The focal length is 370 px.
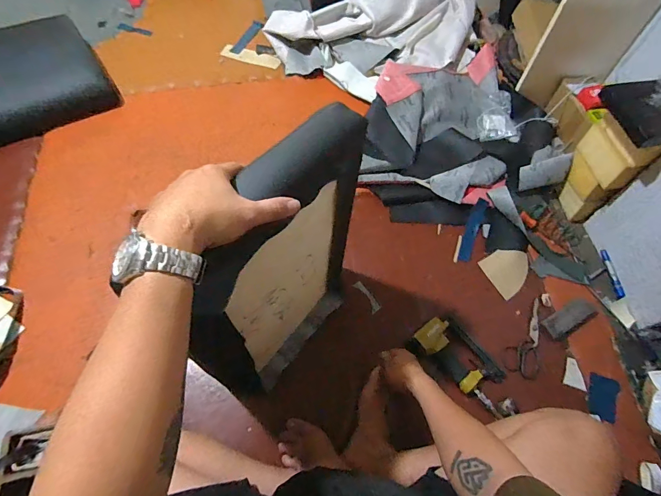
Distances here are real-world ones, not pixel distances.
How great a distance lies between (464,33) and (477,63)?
0.114m

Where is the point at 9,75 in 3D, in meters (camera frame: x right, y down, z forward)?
(-0.844, -0.460, 1.090)

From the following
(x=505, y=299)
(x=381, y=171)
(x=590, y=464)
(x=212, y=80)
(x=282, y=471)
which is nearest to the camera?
(x=590, y=464)

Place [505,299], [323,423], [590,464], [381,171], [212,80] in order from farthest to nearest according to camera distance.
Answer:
[212,80]
[381,171]
[505,299]
[323,423]
[590,464]

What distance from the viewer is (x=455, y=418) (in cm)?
54.8

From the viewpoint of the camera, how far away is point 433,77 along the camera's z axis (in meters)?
1.167

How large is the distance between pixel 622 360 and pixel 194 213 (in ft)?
3.301

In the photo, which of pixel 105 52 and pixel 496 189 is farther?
pixel 105 52

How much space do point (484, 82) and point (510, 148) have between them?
10.33 inches

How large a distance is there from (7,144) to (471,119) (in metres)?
1.322

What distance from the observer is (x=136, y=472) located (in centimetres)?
27.1

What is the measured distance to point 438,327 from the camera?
831 millimetres

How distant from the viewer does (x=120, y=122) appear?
1.160m

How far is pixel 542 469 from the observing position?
52.7 centimetres

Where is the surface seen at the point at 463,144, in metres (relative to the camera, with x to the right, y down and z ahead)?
(0.418, -0.323, 1.124)

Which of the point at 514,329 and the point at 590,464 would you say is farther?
the point at 514,329

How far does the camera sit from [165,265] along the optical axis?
0.323 m

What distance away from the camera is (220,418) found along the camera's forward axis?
2.568 ft

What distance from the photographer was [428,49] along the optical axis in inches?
48.62

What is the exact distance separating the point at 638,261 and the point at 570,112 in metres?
0.501

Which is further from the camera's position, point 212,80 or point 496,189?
point 212,80

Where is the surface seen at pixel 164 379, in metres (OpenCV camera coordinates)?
(-0.126, 0.102, 0.304)

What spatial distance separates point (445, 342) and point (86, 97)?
47.41 inches
